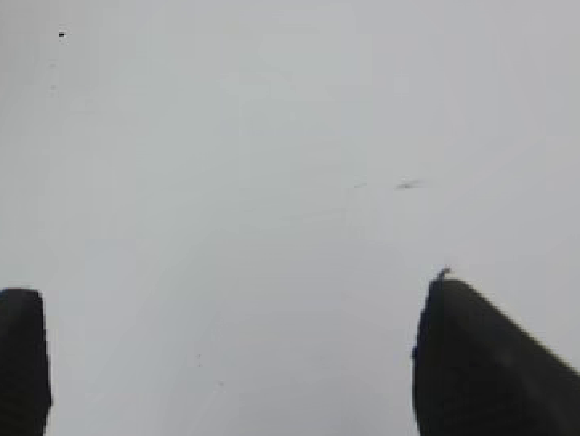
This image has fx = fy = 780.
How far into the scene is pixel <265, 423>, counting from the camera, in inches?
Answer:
13.9 in
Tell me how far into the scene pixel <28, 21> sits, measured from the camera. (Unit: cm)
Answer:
46.6 cm
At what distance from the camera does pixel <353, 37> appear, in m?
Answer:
0.489 m
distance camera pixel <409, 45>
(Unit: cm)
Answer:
49.0 cm
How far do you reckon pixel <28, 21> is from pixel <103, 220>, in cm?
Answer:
15.2 cm
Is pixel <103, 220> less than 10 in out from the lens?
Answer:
nope
